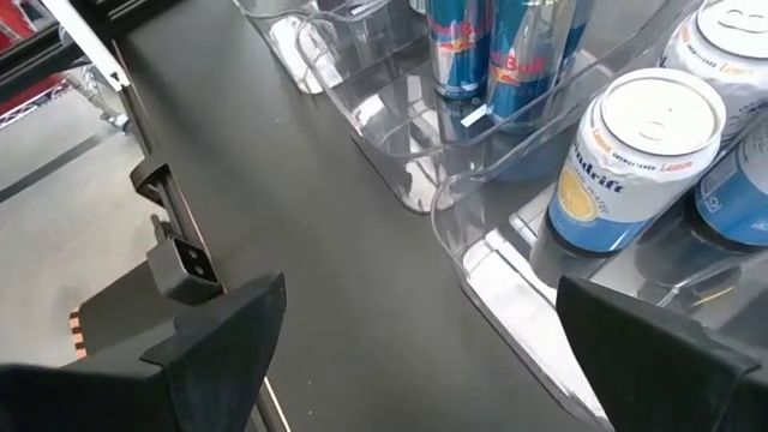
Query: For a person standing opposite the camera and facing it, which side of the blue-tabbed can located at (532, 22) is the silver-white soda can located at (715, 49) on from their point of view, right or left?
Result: left
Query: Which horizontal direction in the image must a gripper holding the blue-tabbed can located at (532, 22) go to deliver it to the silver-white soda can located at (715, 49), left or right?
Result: right
